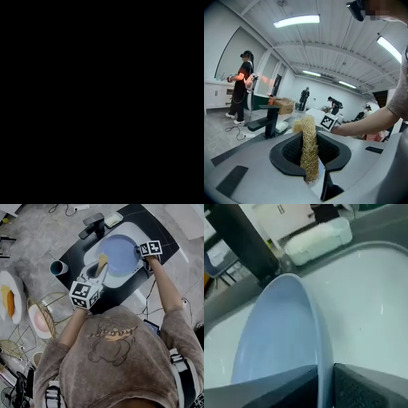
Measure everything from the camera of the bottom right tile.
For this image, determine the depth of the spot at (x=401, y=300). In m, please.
Estimated at 0.158 meters.
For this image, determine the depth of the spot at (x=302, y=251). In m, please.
Estimated at 0.250 meters.
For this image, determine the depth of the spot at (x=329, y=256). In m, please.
Estimated at 0.248 meters.
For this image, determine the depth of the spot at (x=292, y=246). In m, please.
Estimated at 0.257 meters.
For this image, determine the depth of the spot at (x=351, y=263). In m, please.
Estimated at 0.227 meters.
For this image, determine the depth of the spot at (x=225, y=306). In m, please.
Estimated at 0.319 meters.
